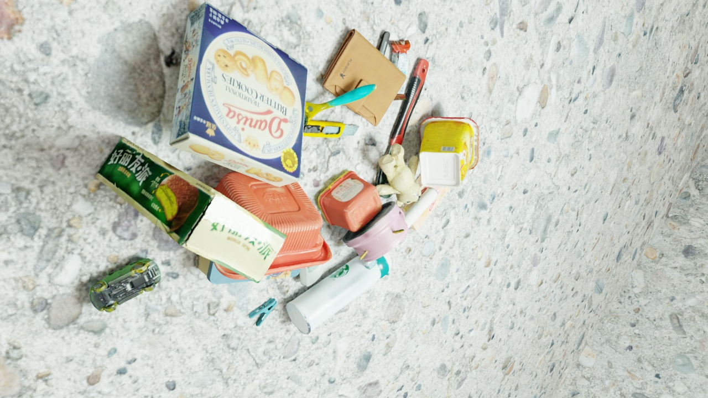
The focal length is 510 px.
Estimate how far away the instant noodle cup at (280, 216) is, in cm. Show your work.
Opposite edges: (235, 172), (293, 269)
Real size ≈ 16.0 cm
Size in the image = √((293 − 235)² + (269 − 172)²) = 113 px
Depth = focal length × real size ÷ size in the image = 510 × 16.0 ÷ 113 = 72.2 cm
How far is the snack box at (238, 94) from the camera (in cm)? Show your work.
Opposite edges: (203, 4), (295, 181)
Real size ≈ 25.9 cm
Size in the image = √((295 − 203)² + (181 − 4)²) = 199 px
Depth = focal length × real size ÷ size in the image = 510 × 25.9 ÷ 199 = 66.4 cm
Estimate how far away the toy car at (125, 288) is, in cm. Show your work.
Opposite edges: (91, 302), (159, 267)
Real size ≈ 10.1 cm
Size in the image = √((159 − 91)² + (302 − 267)²) = 76 px
Depth = focal length × real size ÷ size in the image = 510 × 10.1 ÷ 76 = 67.8 cm
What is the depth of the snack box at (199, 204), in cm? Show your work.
Opposite edges: (104, 160), (271, 265)
Real size ≈ 22.6 cm
Size in the image = √((271 − 104)² + (265 − 160)²) = 197 px
Depth = focal length × real size ÷ size in the image = 510 × 22.6 ÷ 197 = 58.5 cm
